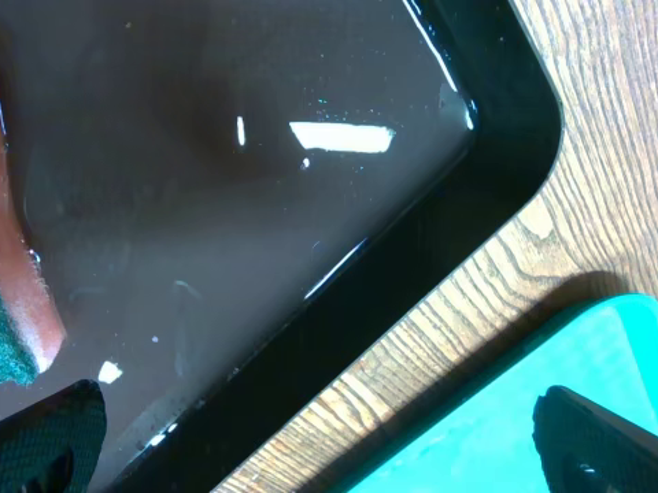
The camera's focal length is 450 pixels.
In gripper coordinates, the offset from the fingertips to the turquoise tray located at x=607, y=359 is 18 centimeters right, 11 centimeters down and 15 centimeters forward.
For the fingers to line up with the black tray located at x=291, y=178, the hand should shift 1 centimeter left.
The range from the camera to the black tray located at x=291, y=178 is 16 centimeters.
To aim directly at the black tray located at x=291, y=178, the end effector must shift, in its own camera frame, up.
